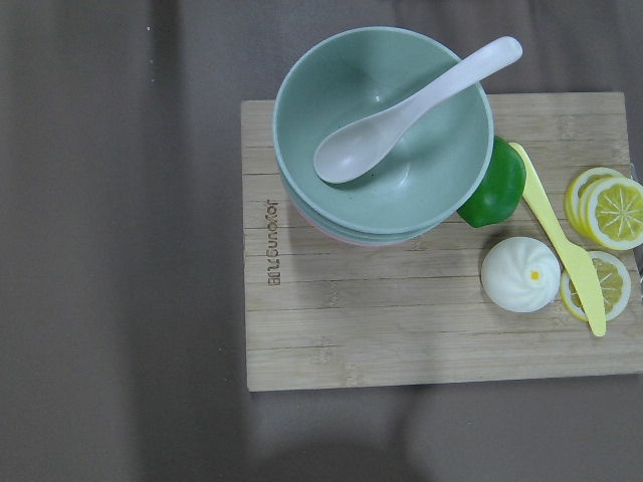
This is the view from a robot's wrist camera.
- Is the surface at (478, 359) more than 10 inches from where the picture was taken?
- yep
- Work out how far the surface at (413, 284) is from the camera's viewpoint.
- Depth: 15.0 inches.
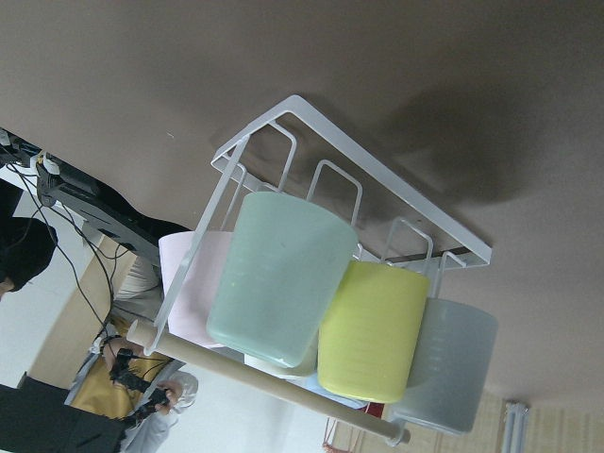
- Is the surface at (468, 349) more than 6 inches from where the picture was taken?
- yep
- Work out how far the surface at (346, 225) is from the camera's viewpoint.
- Depth: 9.6 inches.
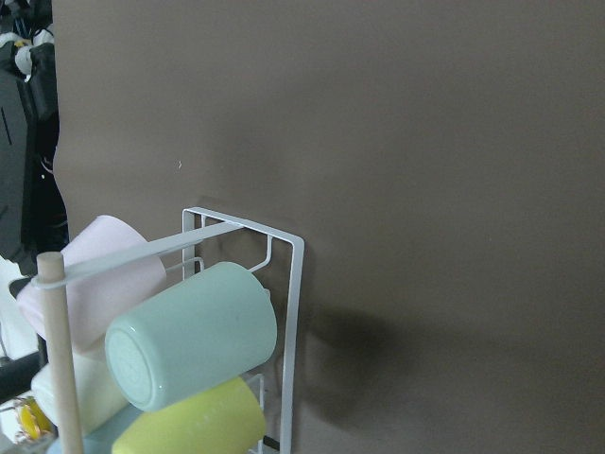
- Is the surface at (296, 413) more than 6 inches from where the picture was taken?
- yep
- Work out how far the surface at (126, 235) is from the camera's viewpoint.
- Depth: 12.8 inches.
